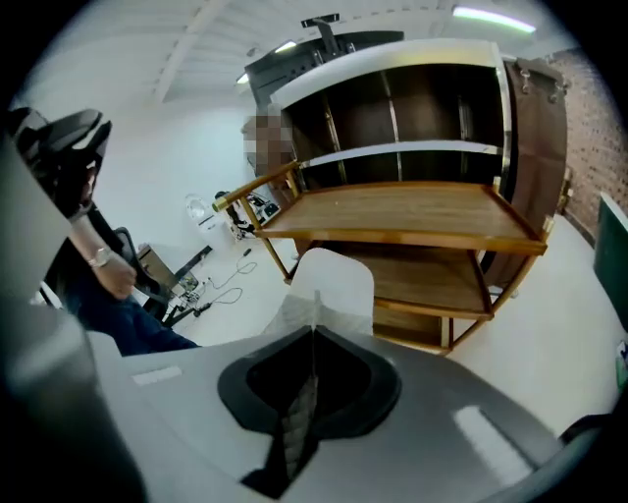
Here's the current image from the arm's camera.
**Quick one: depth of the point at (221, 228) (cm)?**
198.3 cm or so.

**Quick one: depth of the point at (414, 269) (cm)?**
42.6 cm or so.

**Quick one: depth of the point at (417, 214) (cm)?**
26.8 cm or so.

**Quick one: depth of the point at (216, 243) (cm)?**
198.6 cm or so.

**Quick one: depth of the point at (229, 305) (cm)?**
113.8 cm or so.

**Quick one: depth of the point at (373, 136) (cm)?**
67.4 cm or so.

